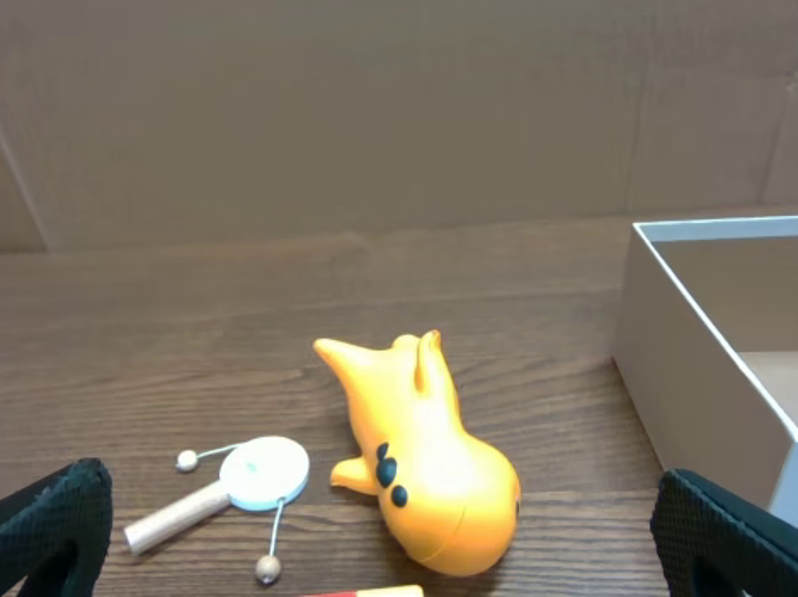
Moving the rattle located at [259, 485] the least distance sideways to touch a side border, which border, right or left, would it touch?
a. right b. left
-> b
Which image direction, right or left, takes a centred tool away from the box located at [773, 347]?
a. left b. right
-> a
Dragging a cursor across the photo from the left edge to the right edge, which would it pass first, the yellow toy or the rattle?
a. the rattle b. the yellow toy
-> a
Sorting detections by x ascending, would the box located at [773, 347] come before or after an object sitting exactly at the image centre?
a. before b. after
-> b
